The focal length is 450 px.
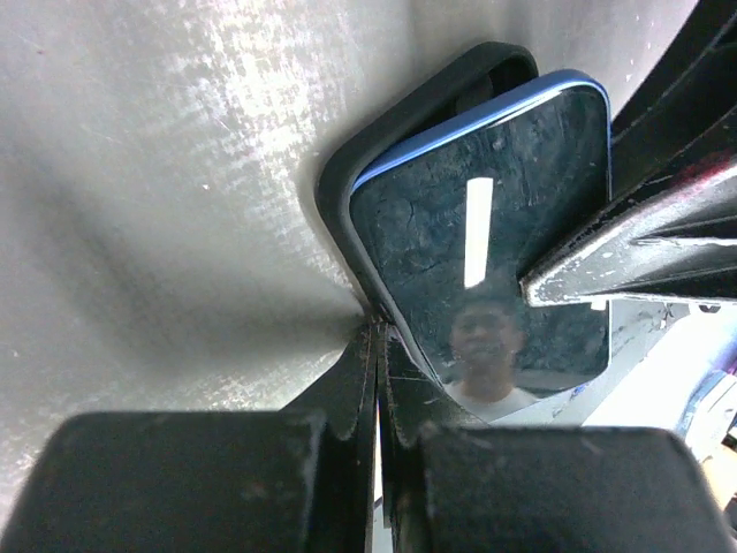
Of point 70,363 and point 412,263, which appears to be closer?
point 70,363

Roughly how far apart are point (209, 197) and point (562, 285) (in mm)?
104

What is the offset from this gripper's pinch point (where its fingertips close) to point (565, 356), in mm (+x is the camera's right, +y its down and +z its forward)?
(75, 12, 27)

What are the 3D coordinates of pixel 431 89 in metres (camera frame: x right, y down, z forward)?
(0.015, -0.049, 0.118)

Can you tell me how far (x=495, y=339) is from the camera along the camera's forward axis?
0.162 m

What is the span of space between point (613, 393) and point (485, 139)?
32.4cm

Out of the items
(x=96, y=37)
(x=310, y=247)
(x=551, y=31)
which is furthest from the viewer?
(x=551, y=31)

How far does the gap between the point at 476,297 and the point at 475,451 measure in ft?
0.388

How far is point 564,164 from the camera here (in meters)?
0.124

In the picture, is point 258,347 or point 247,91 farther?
point 258,347

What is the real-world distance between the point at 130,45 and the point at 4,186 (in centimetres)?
3.3

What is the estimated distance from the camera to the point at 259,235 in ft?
0.364

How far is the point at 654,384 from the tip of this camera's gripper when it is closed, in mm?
414

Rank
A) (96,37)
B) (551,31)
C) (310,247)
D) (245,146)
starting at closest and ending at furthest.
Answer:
(96,37) → (245,146) → (310,247) → (551,31)

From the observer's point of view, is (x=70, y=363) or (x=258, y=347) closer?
(x=70, y=363)

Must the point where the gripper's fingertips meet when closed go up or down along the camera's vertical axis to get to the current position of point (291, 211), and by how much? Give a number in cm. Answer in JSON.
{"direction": "up", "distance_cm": 3.6}

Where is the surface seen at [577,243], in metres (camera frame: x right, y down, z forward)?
(0.058, -0.010, 0.129)

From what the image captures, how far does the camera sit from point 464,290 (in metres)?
0.144

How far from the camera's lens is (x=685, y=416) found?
62.1 centimetres

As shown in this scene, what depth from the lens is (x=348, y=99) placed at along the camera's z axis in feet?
0.361

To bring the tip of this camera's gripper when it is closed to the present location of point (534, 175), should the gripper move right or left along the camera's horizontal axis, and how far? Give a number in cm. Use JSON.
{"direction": "right", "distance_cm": 4.4}

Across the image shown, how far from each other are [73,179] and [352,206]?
59 mm

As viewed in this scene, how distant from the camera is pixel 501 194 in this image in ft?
0.412

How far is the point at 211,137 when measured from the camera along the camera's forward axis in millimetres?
94

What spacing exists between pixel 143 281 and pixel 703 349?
2.054 feet

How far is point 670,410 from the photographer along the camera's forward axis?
56.4cm

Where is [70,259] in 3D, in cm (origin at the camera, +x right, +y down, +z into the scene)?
(-5.9, -0.3, 8.7)
